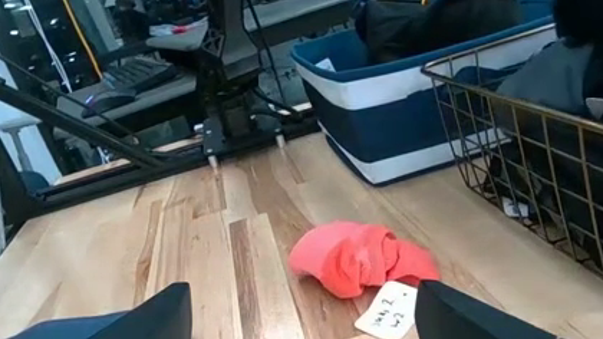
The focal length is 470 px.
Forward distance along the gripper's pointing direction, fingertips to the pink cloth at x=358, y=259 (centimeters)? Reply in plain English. Along where the gripper points, the separation between its tips and the pink cloth at x=358, y=259 is 21.2 cm.
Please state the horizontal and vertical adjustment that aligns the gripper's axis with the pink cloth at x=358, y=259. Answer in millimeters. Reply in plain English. In the gripper's own frame, pointing the fingers straight at the pink cloth at x=358, y=259 calls for a shift of 55 mm to the right and 91 mm down.
